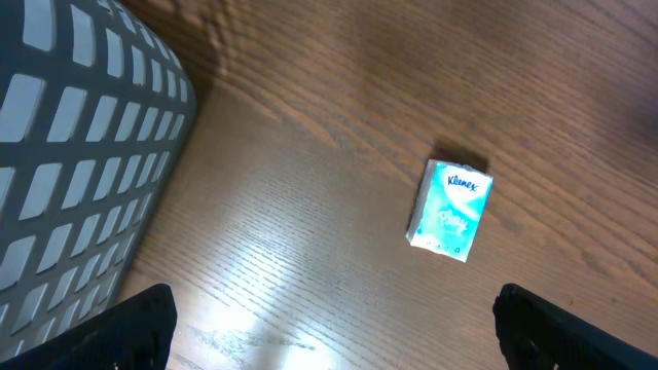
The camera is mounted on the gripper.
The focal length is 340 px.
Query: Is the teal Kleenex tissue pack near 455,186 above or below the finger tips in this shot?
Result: above
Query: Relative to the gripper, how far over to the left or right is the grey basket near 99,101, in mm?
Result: 108 mm left
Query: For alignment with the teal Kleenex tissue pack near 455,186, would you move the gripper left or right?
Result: right
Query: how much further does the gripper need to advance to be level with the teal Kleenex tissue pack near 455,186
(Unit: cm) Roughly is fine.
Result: 17 cm
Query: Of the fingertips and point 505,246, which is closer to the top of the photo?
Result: point 505,246
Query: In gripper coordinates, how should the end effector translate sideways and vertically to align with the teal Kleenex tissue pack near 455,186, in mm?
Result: 101 mm right; 48 mm down
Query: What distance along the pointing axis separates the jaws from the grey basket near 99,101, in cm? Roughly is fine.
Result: 8 cm
